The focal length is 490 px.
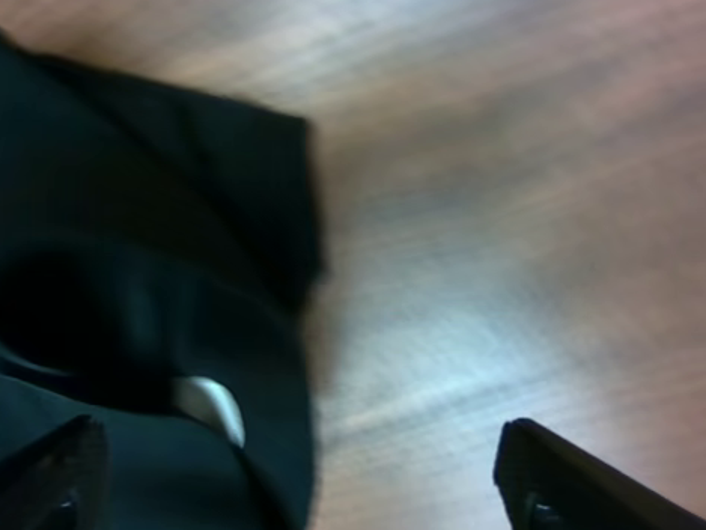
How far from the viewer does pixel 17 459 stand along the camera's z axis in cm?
6.7

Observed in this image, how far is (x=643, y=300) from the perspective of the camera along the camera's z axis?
20.1 centimetres

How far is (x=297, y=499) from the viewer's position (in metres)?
0.20

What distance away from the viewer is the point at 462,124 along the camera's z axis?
0.596ft

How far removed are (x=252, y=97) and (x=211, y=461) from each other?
5.76 inches

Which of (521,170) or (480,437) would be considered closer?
(521,170)

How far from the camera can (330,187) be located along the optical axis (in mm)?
194

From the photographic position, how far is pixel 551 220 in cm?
19.2

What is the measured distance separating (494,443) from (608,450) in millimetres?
48

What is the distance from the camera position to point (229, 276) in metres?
0.19

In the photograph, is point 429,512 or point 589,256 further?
point 429,512

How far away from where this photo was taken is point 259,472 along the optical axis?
0.20m

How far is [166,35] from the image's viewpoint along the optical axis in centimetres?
17.7

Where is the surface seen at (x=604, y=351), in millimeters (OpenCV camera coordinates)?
(102, 35, 210)

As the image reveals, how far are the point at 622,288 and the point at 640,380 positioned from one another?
0.04 m

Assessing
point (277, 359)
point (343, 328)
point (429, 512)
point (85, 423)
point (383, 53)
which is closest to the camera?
point (85, 423)

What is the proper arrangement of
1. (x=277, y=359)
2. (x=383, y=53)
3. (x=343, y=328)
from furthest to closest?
1. (x=343, y=328)
2. (x=277, y=359)
3. (x=383, y=53)

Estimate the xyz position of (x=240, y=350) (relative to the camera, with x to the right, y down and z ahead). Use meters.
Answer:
(-0.045, 0.034, 0.191)

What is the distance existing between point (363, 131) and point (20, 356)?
0.502 ft

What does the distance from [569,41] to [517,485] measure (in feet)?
0.47

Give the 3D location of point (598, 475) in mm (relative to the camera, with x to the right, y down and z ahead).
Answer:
(34, 29, 72)

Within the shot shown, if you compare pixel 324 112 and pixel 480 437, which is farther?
pixel 480 437

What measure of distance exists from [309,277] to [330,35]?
3.72 inches
